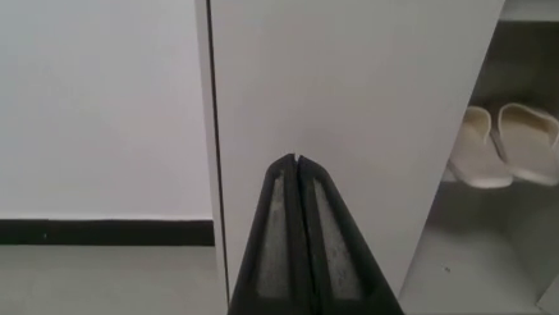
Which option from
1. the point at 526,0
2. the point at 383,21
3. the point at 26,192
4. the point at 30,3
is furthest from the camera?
the point at 26,192

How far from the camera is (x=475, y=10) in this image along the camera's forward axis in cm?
38.9

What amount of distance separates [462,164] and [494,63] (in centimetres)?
24.0

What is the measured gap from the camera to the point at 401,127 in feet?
1.49

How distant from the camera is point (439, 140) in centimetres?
46.8

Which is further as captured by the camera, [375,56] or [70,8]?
[70,8]

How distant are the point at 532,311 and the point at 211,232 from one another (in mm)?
613

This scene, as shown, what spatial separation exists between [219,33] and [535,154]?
48.8cm

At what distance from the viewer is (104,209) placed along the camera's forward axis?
0.87 metres

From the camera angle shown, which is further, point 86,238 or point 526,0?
point 86,238

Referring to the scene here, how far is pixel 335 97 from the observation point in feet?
1.40

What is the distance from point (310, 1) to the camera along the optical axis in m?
0.37

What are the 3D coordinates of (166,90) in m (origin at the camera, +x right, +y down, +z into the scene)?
(-0.195, -0.115, 0.730)

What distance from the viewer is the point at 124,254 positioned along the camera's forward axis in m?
0.91

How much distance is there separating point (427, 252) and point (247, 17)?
0.58m

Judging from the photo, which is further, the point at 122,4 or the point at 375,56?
the point at 122,4

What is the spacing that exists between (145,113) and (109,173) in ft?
0.53

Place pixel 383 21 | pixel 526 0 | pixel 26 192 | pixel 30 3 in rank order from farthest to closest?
pixel 26 192
pixel 30 3
pixel 526 0
pixel 383 21

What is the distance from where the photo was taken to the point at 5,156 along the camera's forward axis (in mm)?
793

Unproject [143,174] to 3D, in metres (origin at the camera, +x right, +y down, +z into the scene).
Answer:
(-0.271, 0.035, 0.829)

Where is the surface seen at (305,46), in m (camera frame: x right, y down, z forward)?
(0.023, -0.100, 0.393)

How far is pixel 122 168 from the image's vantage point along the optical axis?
818 mm

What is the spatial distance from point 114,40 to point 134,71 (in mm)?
56
